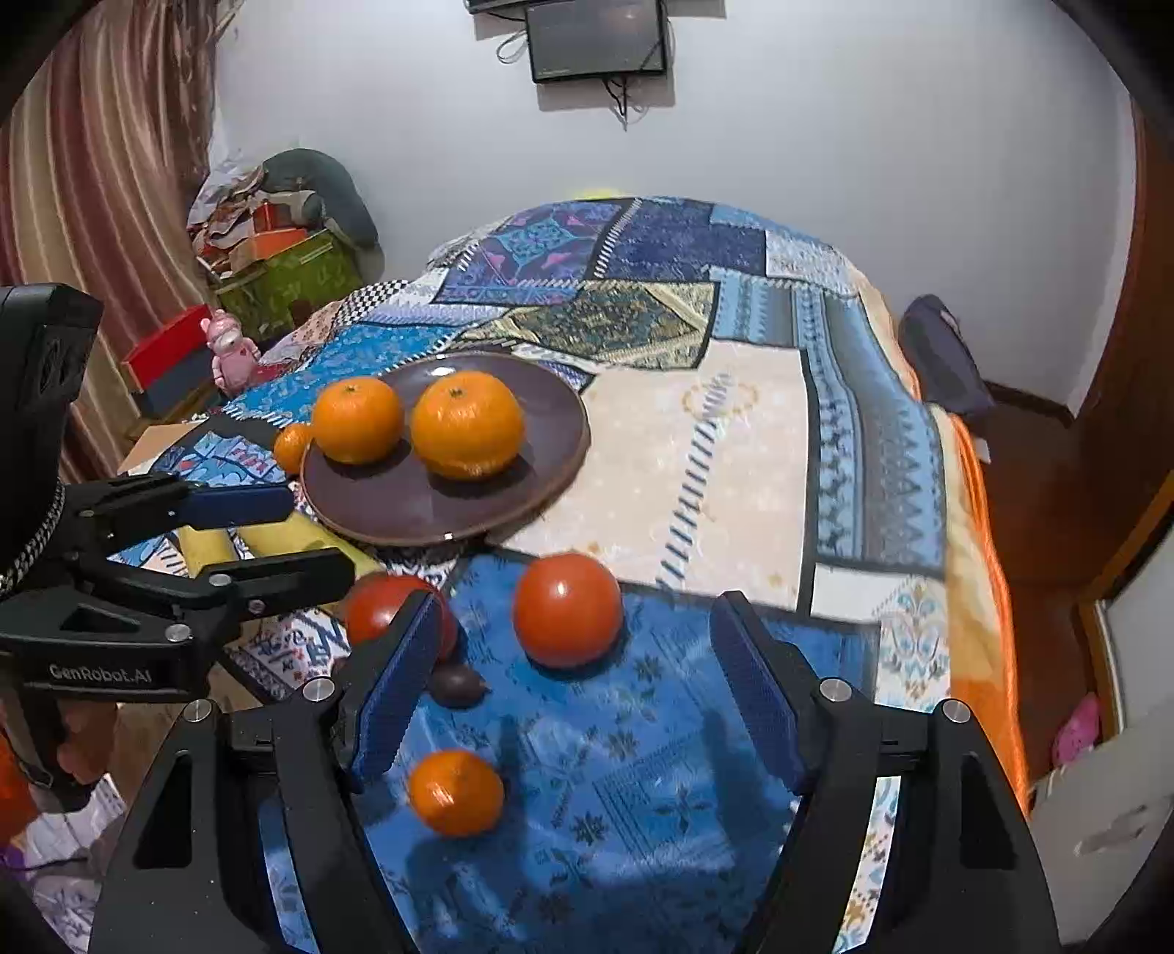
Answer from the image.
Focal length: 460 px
the small orange fruit @ (467, 422) width estimate (centimetres): 6.7
Distance (the small orange fruit @ (467, 422), the dark brown plate @ (389, 501)) (centimetres): 7.5
the dark brown plate distance from viewpoint (centimetres): 26.6
